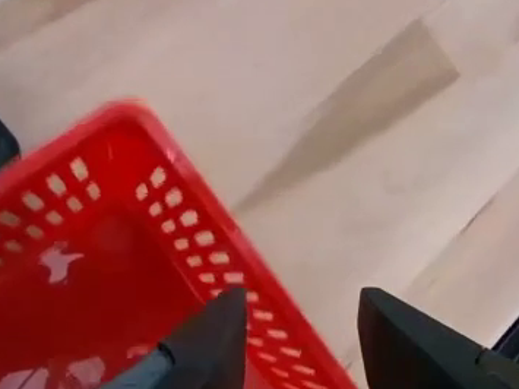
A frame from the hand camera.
How far should the end effector advance along its axis to be level with the red basket at [16, 297] in m?
0.043m
Which way is the red basket at [16, 297] from the fingertips, left or right, and how far in m?
left by 0.094m
